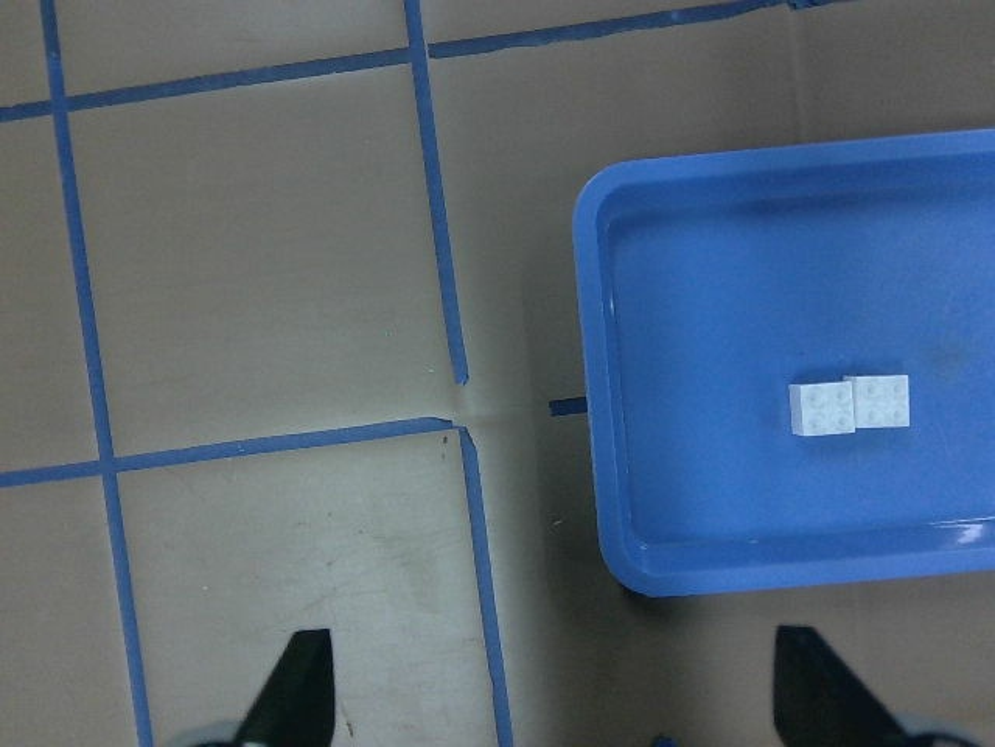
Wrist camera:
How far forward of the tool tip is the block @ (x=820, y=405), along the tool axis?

In the gripper's forward direction, the gap from the tips to the block @ (x=820, y=405) measures 286 mm.

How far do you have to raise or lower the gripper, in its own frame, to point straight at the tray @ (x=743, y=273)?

To line the gripper up with the tray @ (x=743, y=273) in its own frame, it must move 91 mm up.

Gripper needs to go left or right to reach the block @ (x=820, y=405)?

To line up with the block @ (x=820, y=405), the gripper must shift right.

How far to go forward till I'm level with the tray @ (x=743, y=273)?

In the gripper's forward direction, the gap from the tips to the tray @ (x=743, y=273) measures 313 mm.

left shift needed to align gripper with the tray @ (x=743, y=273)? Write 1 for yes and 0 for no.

0

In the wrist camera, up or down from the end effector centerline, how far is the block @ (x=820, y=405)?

In the wrist camera image, the vertical offset of the block @ (x=820, y=405) from the gripper's pointing line is 9 mm up.

